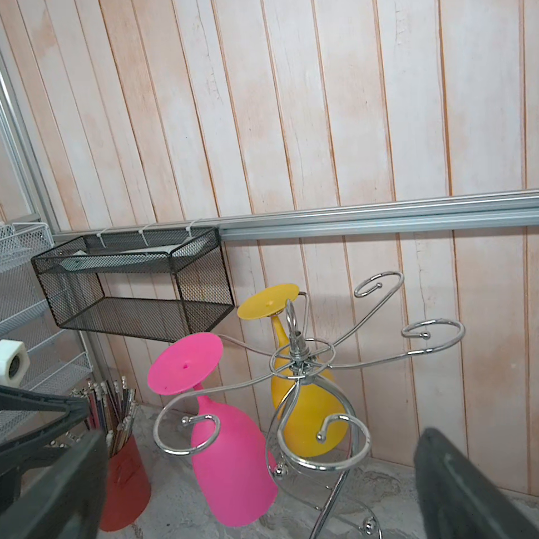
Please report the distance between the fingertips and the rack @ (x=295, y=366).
About 9.0in from the rack @ (x=295, y=366).

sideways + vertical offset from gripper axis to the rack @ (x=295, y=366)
It's 1.3in to the right and 5.7in down in the gripper's frame.

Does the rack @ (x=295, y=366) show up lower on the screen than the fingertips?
No.

